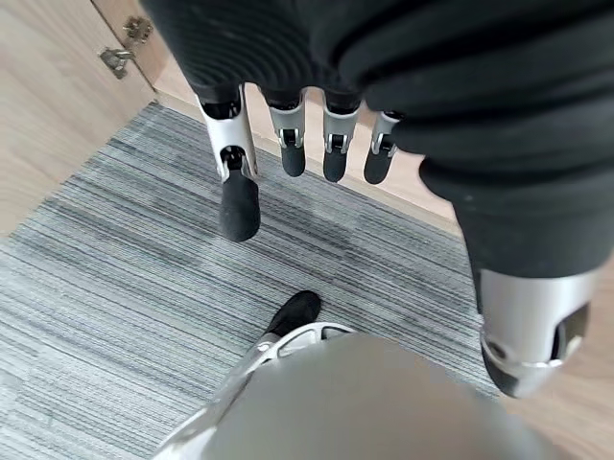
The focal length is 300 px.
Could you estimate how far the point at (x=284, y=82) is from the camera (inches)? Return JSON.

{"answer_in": 3.2}

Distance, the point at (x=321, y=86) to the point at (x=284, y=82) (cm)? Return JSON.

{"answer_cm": 1.0}

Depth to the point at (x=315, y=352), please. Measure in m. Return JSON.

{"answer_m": 0.141}

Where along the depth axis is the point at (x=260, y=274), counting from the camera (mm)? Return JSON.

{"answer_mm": 604}

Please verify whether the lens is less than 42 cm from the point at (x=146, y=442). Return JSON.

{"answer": false}

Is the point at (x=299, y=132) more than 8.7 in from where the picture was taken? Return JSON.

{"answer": false}

